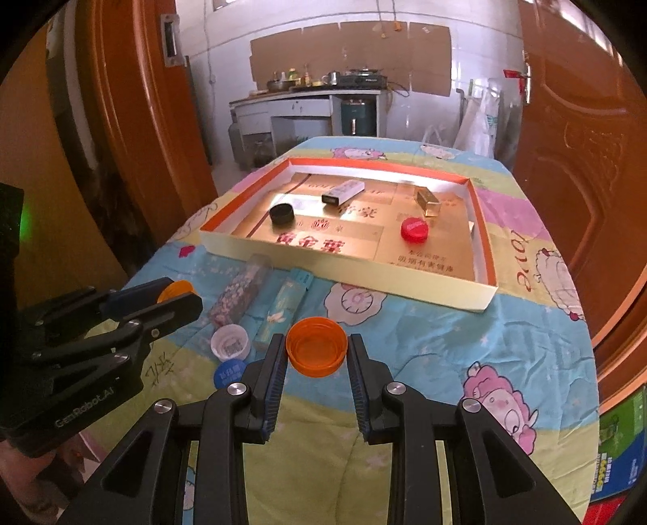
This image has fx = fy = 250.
The distance between the lens and the point at (140, 352) is 3.5 inches.
The picture puts the point at (316, 230) at a depth of 10.8 inches.
Compared with the darker orange plastic cap at (316, 351), the point at (123, 150) is farther from the lens by 3.7 inches.
The kitchen counter at (307, 103) lies at roughly 56.5 inches from the camera.
